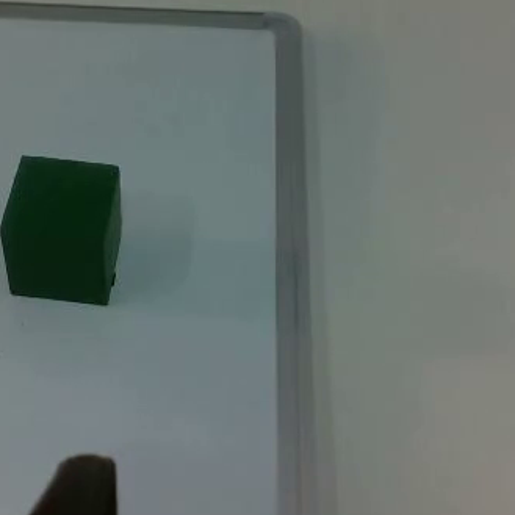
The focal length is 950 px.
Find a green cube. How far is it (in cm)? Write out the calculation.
Pixel: (60, 229)
Opposite edges: (53, 298), (68, 161)
Size in pixels = √((68 - 53)² + (298 - 161)²) = 138 px
Physical size ≈ 6.7 cm
Depth = focal length × physical size / size in pixels = 950 × 6.7 / 138 = 46.1 cm
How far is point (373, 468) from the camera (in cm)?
41.6
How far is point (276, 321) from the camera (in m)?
0.463
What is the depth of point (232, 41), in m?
0.603
